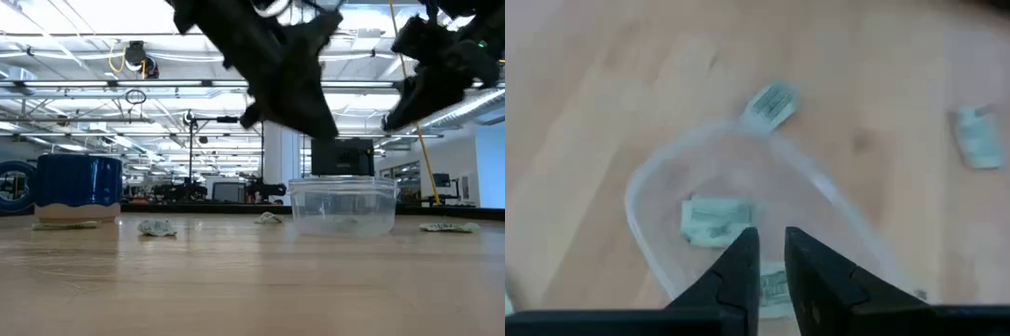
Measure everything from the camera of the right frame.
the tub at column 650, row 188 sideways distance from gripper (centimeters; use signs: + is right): -6.6
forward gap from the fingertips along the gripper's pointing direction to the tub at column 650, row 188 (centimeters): 8.8
